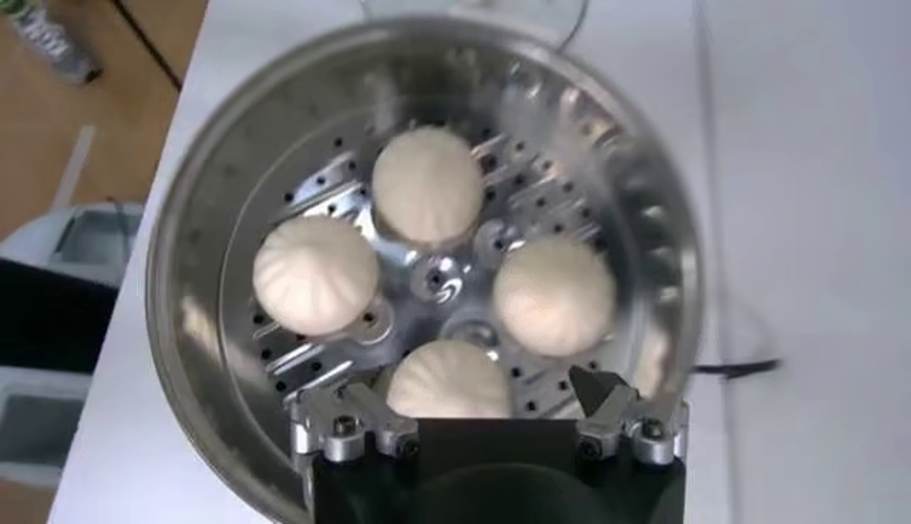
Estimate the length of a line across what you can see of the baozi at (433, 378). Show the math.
Actual span ≈ 6.8 cm
Edges: (390, 378), (507, 378)
Span in the image = 507 - 390 = 117 px
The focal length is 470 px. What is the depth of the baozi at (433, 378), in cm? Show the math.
Distance from the camera = focal length * actual span / span in the image = 470 * 6.8 / 117 = 27.3 cm
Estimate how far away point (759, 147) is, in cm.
52.9
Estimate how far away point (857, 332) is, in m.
0.476
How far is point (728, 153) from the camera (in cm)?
52.4
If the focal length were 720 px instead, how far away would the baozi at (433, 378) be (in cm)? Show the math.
Distance from the camera = focal length * actual span / span in the image = 720 * 6.8 / 117 = 41.8 cm
